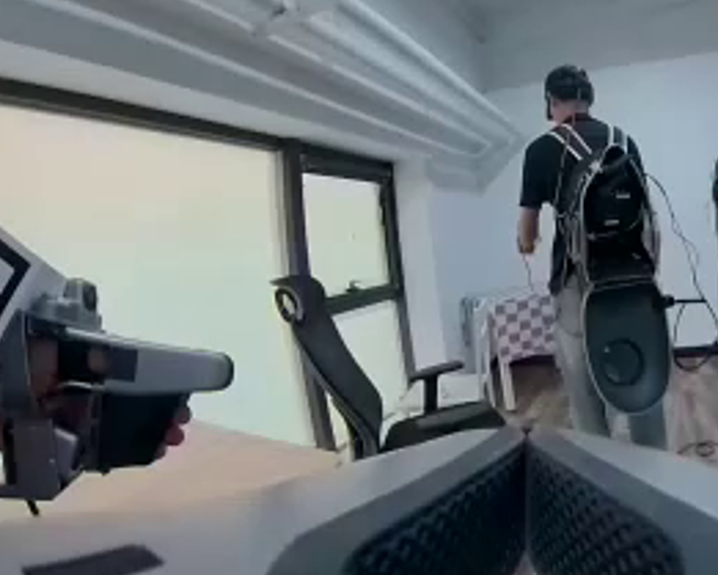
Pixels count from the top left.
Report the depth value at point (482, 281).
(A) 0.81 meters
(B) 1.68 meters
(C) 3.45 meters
C
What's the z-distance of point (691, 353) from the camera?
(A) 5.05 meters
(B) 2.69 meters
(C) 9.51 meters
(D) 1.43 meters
B
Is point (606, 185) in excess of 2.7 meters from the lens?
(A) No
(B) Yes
A
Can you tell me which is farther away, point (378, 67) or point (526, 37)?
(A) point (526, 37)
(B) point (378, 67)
A
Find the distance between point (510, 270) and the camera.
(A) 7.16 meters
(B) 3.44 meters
B
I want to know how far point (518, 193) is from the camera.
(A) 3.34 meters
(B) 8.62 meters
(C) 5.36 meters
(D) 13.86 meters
A
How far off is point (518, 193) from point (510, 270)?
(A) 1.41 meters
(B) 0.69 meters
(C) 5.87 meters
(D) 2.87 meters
B
